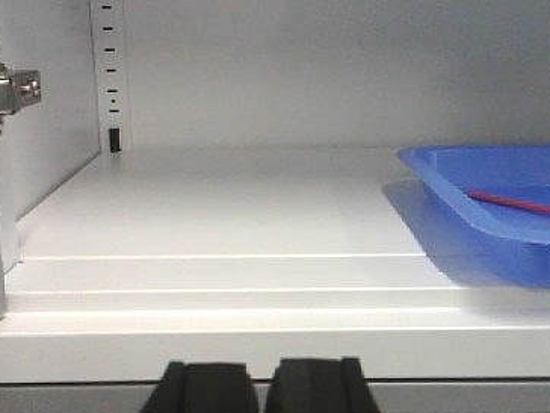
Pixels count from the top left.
foreground pick, the surface at [151, 40] vs the surface at [534, 409]: The surface at [534, 409]
the surface at [38, 177] camera distance: 54 centimeters
greater camera distance (the surface at [367, 263], the surface at [361, 350]): The surface at [367, 263]
the surface at [207, 32] camera depth: 73 centimeters
the surface at [381, 118] distance from lens: 75 centimeters
dist the surface at [151, 40] to the surface at [38, 177]: 24 centimeters
